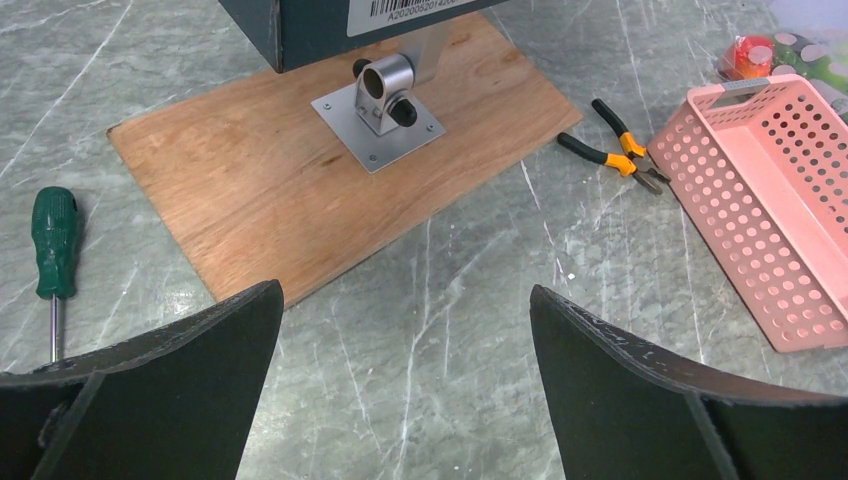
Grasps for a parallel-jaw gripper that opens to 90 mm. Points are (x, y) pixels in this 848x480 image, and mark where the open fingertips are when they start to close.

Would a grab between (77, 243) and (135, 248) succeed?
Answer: No

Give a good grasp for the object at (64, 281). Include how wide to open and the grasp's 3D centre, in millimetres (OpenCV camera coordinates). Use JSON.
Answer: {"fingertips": [[25, 254], [95, 247]], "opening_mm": 45, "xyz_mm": [-278, 6, 328]}

